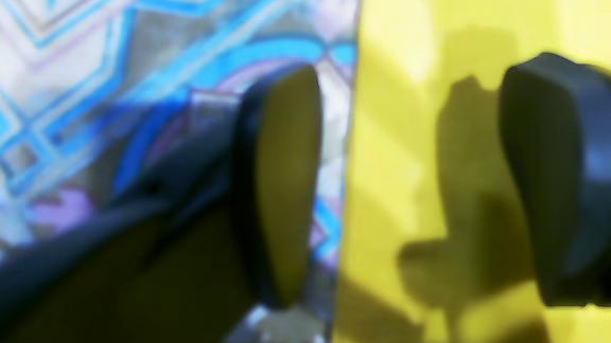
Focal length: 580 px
range to pixel (334, 263) (mm): 139
true distance pixel (1, 131) to pixel (251, 26) (mm): 59
spatial distance pixel (456, 292) to pixel (474, 296) (mm): 5
viewer distance to pixel (474, 296) (mm): 136
depth of pixel (456, 292) (mm): 137
